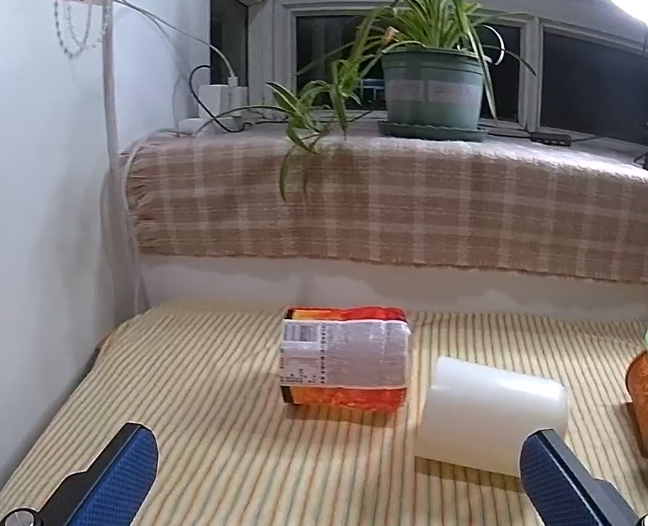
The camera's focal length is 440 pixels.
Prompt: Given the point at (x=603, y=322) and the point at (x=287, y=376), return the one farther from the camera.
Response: the point at (x=603, y=322)

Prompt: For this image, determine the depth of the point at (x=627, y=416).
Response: approximately 0.303 m

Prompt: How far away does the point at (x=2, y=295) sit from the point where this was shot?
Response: approximately 0.325 m

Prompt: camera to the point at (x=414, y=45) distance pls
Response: approximately 0.488 m

